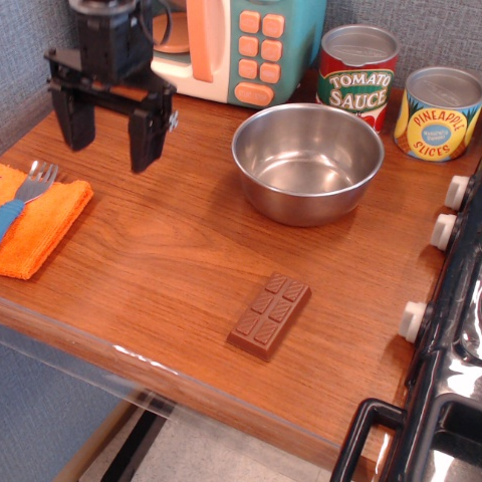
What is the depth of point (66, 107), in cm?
42.1
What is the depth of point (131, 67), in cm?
40.0
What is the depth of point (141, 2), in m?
0.385
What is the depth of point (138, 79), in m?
0.392
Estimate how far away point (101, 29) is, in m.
0.373
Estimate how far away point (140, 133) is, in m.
0.401
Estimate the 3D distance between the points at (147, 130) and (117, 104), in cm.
3.1
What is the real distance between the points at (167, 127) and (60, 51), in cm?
9.5
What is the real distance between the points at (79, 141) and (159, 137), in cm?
6.3
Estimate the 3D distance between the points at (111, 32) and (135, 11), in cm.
2.0
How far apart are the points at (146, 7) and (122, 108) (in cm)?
6.6
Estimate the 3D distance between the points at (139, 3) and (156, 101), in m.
0.061
